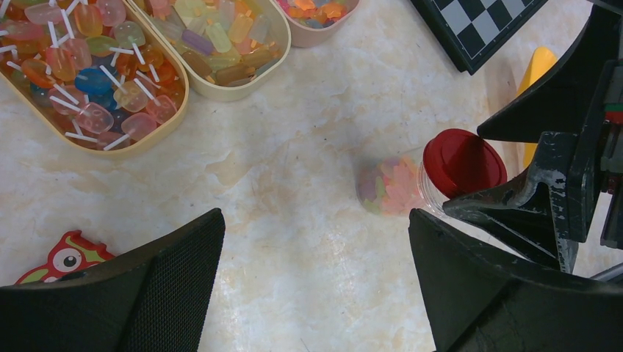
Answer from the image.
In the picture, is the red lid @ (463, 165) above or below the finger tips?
Above
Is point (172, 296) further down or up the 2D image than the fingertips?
Down
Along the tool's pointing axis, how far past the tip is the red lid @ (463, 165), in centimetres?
7.5 centimetres
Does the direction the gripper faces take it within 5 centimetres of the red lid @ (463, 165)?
No
